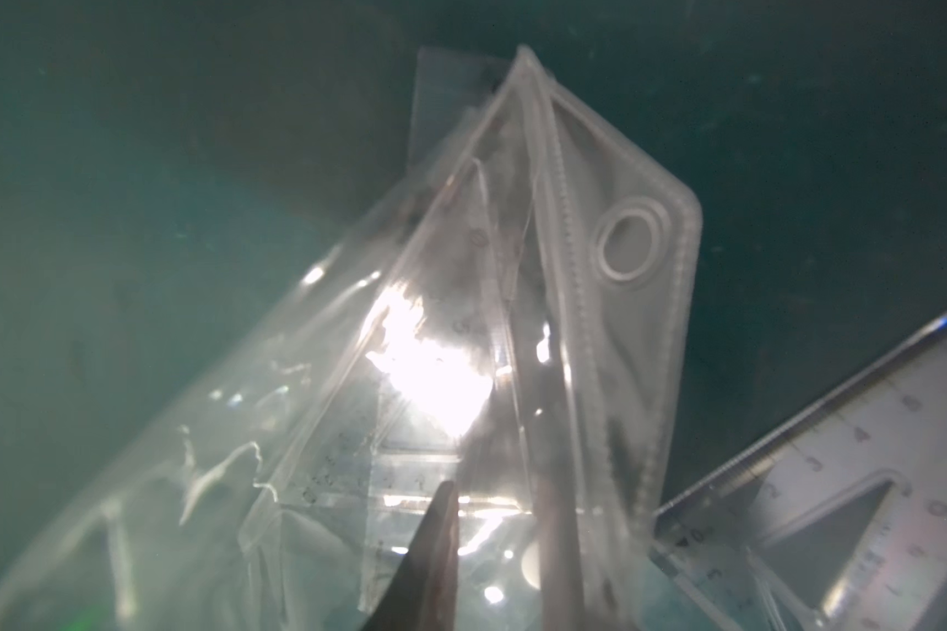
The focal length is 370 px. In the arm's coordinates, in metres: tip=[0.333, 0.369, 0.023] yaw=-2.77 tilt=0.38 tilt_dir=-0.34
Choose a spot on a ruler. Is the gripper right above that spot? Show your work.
Ruler: pixel (833, 531)
Going straight down, the gripper lands at: (493, 496)
Offset right in the picture ≈ 0.075 m
Offset up in the picture ≈ 0.006 m (measured in the arm's xy plane; from this camera angle, the point appears below the landing spot)
Picture right, in the arm's axes = (cos(yaw), sin(yaw)) = (cos(-2.77), sin(-2.77)) = (-0.932, -0.363)
Picture up, in the arm's axes = (-sin(yaw), cos(yaw)) = (0.363, -0.932)
Move = offset right * picture right + offset up * picture up = 0.075 * (-0.932, -0.363) + 0.006 * (0.363, -0.932) = (-0.068, -0.033) m
Goal = tip + move = (0.333, 0.369) + (-0.068, -0.033) = (0.265, 0.336) m
Length of the move = sqrt((-0.068)^2 + (-0.033)^2) = 0.076 m
Lined up (within 0.02 m)? 0.076 >= 0.02, so no
